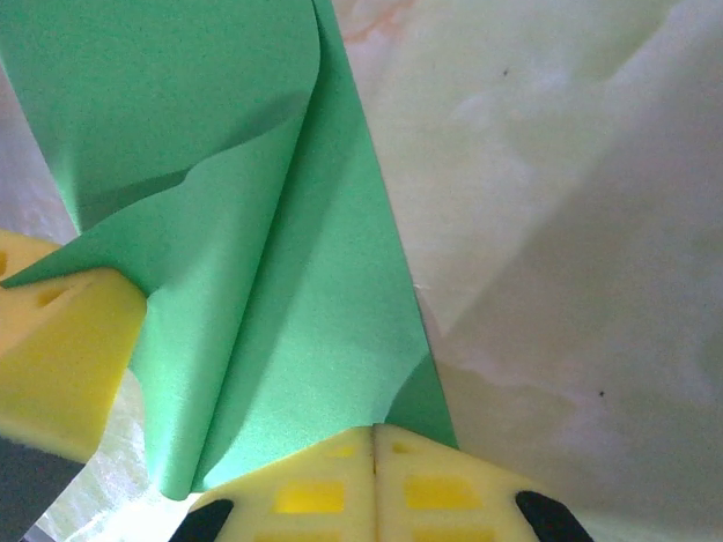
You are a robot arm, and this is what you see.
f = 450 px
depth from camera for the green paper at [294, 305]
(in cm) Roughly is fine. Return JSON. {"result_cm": 9}
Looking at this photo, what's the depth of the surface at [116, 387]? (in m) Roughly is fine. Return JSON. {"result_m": 0.10}
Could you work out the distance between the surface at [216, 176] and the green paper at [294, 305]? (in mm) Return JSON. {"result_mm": 29}
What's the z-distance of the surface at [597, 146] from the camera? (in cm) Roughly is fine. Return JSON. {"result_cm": 6}
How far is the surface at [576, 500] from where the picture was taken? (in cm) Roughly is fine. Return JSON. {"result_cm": 7}
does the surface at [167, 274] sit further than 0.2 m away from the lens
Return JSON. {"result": false}
